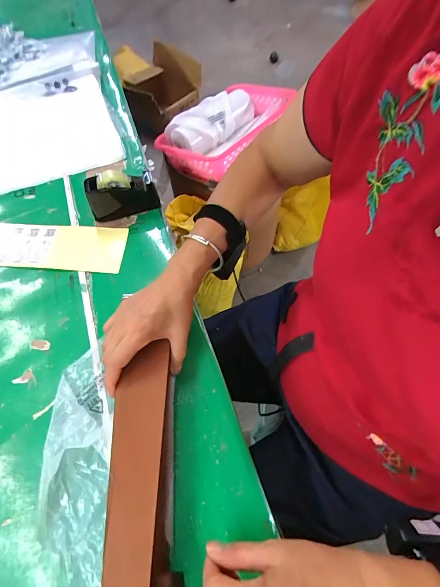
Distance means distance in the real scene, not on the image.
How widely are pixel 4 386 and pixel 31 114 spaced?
616mm

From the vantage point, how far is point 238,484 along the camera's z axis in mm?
365

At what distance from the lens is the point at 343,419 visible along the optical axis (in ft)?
1.235

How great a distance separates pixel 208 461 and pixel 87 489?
0.460 ft

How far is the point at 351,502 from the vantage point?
16.91 inches

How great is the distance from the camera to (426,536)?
0.302 m

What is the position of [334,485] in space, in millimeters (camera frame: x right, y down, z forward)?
(160, 267, 448)

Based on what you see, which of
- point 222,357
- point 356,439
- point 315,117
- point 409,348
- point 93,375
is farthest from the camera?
point 222,357

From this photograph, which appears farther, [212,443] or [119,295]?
[119,295]

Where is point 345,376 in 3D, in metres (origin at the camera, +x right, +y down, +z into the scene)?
(0.122, 0.082, 0.313)

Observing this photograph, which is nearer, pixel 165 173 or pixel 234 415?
pixel 234 415

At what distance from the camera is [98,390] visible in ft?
1.366

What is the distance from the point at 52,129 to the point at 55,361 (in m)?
0.619

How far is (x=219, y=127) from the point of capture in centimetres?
82.5

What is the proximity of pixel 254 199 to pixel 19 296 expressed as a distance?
0.378m

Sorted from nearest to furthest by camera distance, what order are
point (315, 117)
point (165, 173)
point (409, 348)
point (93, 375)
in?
point (409, 348) → point (315, 117) → point (93, 375) → point (165, 173)

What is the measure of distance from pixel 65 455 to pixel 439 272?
41.4cm

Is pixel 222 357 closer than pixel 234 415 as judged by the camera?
No

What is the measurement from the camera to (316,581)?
0.259 m

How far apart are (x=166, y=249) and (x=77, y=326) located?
0.591ft

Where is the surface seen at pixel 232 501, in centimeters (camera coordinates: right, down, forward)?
(1.4, 23.2, 35.8)

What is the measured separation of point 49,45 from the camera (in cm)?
74.4

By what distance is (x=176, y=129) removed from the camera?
2.635 feet
